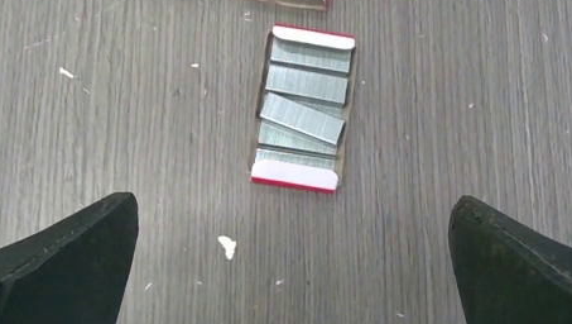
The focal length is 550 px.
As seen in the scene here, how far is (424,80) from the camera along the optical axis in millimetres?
258

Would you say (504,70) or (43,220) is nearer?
(43,220)

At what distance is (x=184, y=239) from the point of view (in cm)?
24.1

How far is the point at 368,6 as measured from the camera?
260 mm

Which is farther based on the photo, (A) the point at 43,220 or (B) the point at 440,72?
(B) the point at 440,72

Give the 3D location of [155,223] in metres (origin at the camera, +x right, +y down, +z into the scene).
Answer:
(-0.057, 0.027, 0.241)

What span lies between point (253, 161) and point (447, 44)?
0.110 metres

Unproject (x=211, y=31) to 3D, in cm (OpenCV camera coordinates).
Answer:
(-3.5, -6.1, 25.4)

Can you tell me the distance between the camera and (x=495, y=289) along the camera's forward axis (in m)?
0.114

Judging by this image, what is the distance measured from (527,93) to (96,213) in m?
0.213

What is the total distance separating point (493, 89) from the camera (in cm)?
26.0

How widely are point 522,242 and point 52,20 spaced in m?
0.224

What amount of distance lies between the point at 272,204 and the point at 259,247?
20 mm

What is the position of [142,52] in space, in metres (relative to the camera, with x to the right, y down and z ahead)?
(-0.066, -0.050, 0.250)

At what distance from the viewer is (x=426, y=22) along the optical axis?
0.859 feet

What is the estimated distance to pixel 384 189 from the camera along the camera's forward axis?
0.250 m

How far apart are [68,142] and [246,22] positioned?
0.097m

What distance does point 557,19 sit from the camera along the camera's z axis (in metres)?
0.267

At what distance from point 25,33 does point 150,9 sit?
5.7 centimetres

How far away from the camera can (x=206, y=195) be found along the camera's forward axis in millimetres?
244
